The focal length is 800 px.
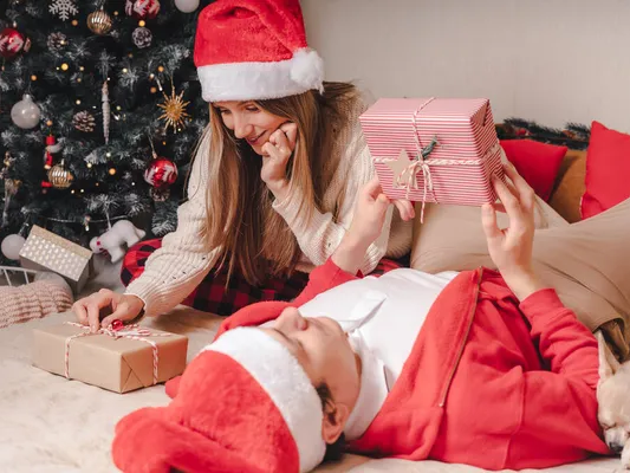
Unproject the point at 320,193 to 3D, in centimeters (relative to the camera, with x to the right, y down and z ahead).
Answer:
(2, -11, 210)

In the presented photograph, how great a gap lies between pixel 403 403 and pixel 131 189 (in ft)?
6.95

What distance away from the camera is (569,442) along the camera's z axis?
1.20 meters

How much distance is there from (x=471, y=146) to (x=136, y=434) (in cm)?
72

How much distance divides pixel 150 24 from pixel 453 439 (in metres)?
2.31

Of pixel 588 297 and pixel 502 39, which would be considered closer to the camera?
pixel 588 297

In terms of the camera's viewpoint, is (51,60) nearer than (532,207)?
No

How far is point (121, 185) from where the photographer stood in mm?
3087

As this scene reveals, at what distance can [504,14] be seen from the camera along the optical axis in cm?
269

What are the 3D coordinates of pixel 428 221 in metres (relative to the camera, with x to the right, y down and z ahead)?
(0.29, -0.04, 2.05)

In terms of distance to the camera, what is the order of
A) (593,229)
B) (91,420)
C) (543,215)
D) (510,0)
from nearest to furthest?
(91,420)
(593,229)
(543,215)
(510,0)

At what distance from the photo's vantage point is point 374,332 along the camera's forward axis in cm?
127

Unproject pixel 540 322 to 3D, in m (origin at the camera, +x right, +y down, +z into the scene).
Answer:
(0.39, 0.15, 1.36)

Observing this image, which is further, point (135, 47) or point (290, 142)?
point (135, 47)

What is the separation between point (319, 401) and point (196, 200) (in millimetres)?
1157

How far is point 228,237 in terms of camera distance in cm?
208

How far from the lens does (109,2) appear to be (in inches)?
118

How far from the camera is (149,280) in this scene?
196 cm

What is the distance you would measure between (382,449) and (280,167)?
89cm

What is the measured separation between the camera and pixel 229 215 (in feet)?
6.67

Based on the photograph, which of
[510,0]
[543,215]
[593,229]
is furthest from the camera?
[510,0]

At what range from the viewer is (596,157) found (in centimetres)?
228

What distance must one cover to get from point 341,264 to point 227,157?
56cm
